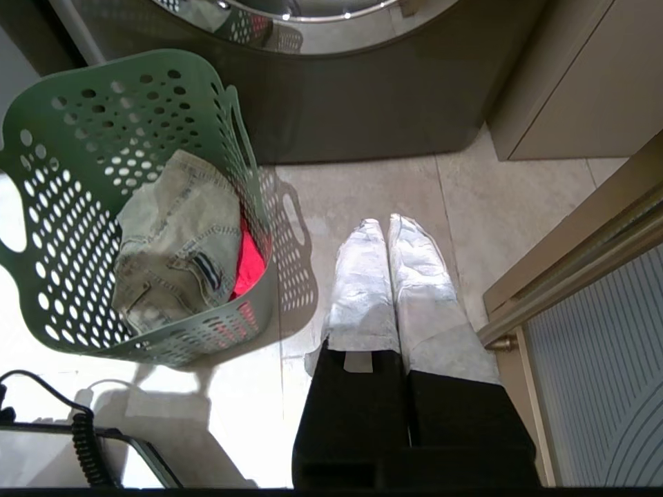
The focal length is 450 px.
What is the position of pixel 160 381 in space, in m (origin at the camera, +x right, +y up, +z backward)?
(-0.274, -0.213, -0.735)

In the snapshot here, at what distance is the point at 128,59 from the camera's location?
60.6 centimetres

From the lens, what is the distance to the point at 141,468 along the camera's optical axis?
48.1cm

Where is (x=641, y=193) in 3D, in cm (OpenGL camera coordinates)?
(29.3, 5.2, -41.4)

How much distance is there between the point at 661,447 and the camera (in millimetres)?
424

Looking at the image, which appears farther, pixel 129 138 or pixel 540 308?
pixel 129 138

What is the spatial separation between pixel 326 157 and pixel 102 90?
39.6 cm

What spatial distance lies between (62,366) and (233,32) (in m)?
0.58

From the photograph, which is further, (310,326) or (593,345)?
(310,326)

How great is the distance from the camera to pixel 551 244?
0.57 m

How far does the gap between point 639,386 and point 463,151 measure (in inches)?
23.20

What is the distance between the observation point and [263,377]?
73.8cm

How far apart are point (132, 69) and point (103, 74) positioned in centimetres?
3.7

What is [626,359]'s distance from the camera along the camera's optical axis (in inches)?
18.41

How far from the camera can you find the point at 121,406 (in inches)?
28.22

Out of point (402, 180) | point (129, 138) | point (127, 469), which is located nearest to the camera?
point (127, 469)

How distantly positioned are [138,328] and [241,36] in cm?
40.9

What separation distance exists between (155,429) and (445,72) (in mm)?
715

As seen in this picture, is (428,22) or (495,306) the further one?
(495,306)

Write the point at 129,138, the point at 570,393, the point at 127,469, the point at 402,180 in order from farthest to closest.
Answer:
the point at 402,180 > the point at 129,138 > the point at 570,393 > the point at 127,469

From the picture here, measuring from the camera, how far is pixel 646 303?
1.425 feet

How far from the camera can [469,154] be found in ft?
3.04

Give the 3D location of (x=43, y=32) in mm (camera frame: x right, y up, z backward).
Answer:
(-403, 303, -645)
